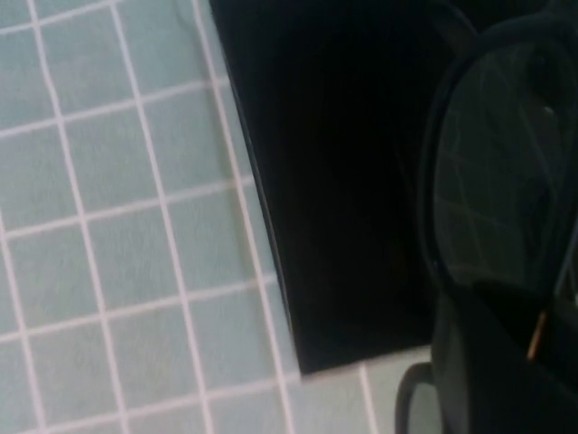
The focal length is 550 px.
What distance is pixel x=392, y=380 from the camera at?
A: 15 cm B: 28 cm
B: 28 cm
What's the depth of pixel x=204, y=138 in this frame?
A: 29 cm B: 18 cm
A: 29 cm
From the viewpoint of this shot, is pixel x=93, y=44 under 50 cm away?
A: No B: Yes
B: Yes
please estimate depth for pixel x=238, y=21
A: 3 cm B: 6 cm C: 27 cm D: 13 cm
C: 27 cm
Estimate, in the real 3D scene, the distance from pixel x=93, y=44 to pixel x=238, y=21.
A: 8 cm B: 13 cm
A: 8 cm
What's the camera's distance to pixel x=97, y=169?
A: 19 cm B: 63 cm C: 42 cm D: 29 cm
D: 29 cm
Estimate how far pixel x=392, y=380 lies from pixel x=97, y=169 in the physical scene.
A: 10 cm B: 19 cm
B: 19 cm
